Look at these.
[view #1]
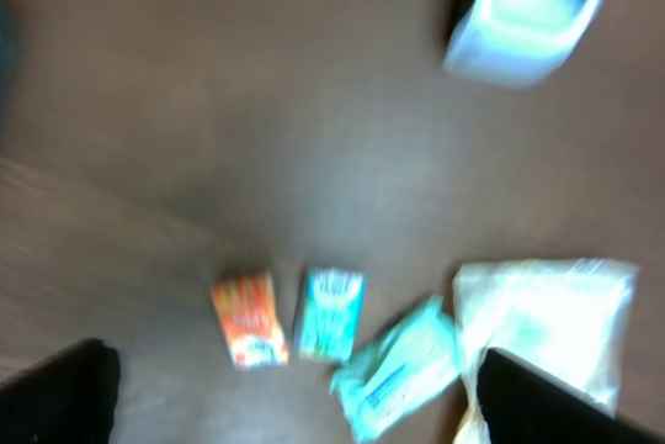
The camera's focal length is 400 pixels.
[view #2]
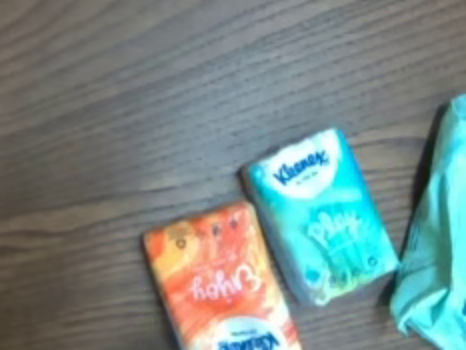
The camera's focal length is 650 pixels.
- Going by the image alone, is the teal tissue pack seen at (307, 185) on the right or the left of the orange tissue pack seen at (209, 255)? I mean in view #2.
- right
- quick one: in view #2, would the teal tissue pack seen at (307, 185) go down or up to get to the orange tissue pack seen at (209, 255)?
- down
